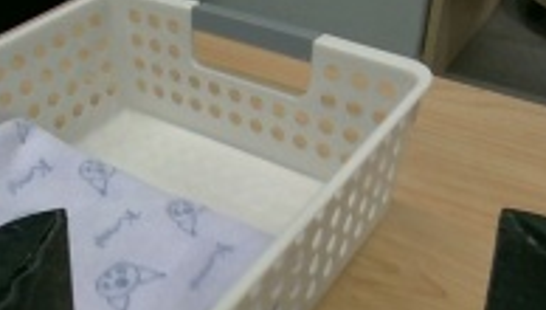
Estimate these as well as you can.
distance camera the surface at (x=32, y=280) 7.7 centimeters
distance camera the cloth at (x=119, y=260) 26.7 centimeters
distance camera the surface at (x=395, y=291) 28.9 centimeters
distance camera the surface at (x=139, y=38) 37.8 centimeters
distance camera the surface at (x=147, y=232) 28.0 centimeters
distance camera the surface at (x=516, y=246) 9.1 centimeters
